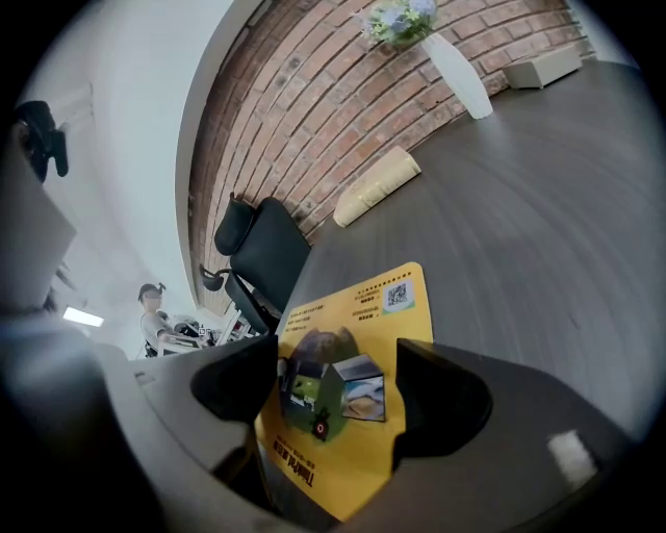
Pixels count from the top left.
### In this picture, how far from the camera is pixel [322, 181] (cm)? Just the number.
54.0

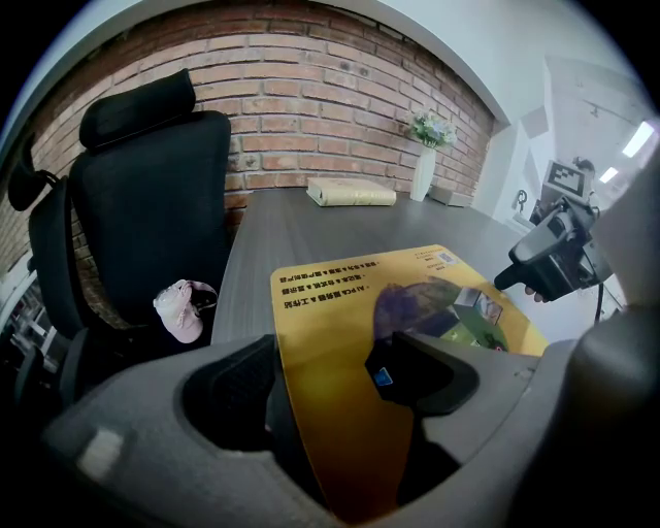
### In this picture, how far from the camera is pixel [291, 171] (cm)? Just the number.
47.1

